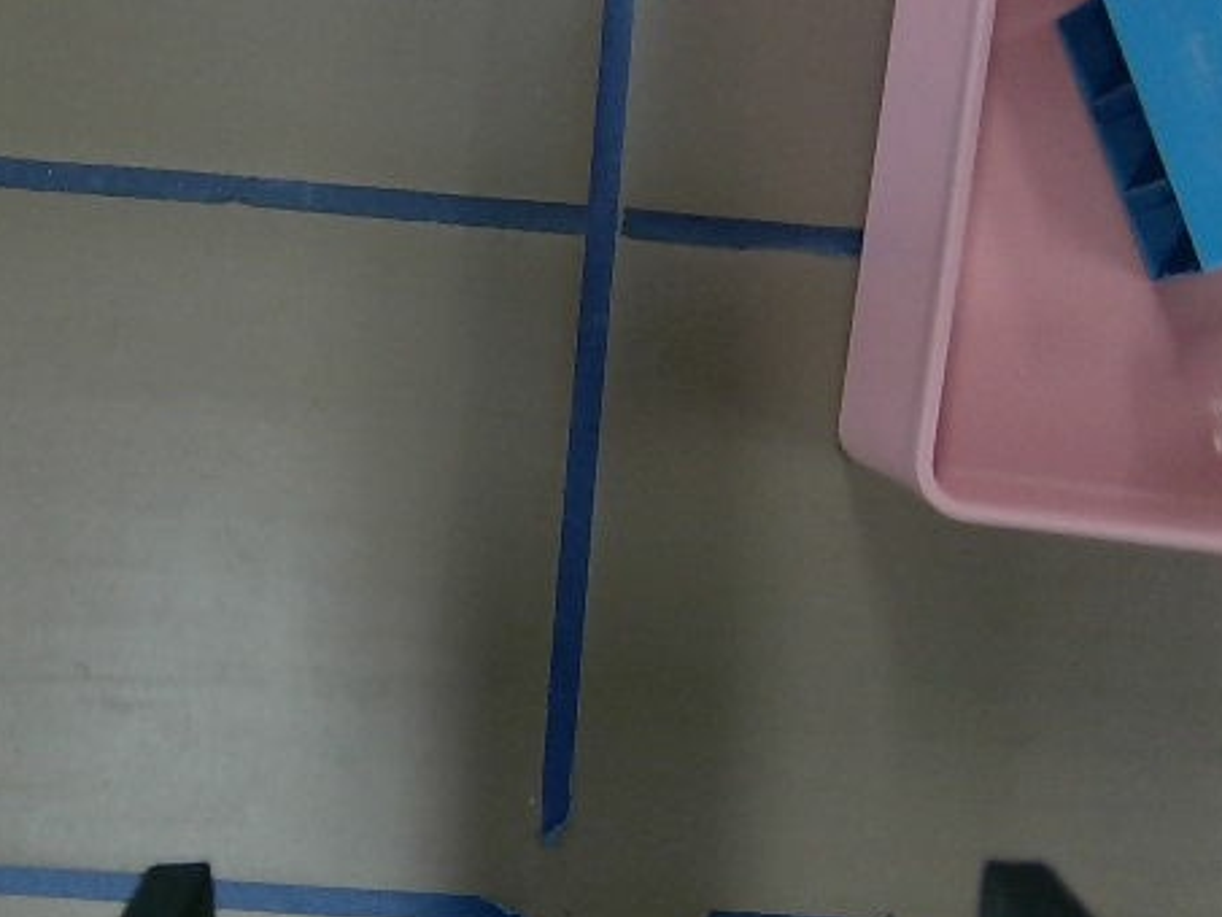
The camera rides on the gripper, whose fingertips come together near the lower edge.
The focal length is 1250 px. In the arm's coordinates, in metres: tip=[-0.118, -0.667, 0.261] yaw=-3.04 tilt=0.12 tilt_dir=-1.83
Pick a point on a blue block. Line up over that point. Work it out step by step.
Blue block: pixel (1188, 103)
Going straight down, the gripper lands at: (520, 605)
Error right in the image: about 0.209 m
Error up in the image: about 0.156 m
Image right, in the arm's axes = (cos(yaw), sin(yaw)) = (cos(-3.04), sin(-3.04)) = (-0.995, -0.101)
Image up, in the arm's axes = (-sin(yaw), cos(yaw)) = (0.101, -0.995)
Move = error right * image right + error up * image up = 0.209 * (-0.995, -0.101) + 0.156 * (0.101, -0.995) = (-0.192, -0.176) m
New position = tip + move = (-0.118, -0.667) + (-0.192, -0.176) = (-0.310, -0.843) m
Distance to move = sqrt((-0.192)^2 + (-0.176)^2) = 0.260 m
Lined up before moving (within 0.02 m)? 0.260 >= 0.02, so no
